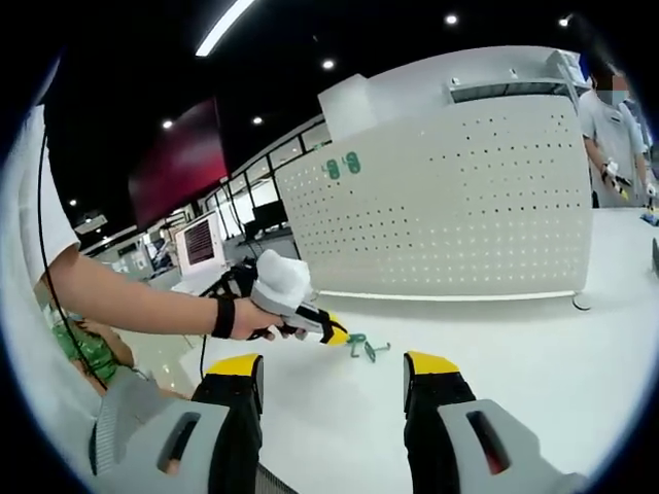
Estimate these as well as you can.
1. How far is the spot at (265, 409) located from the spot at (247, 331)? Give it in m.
0.13 meters
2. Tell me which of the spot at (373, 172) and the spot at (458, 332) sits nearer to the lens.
The spot at (458, 332)
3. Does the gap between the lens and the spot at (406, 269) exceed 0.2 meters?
Yes
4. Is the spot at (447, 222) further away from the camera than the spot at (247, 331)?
Yes
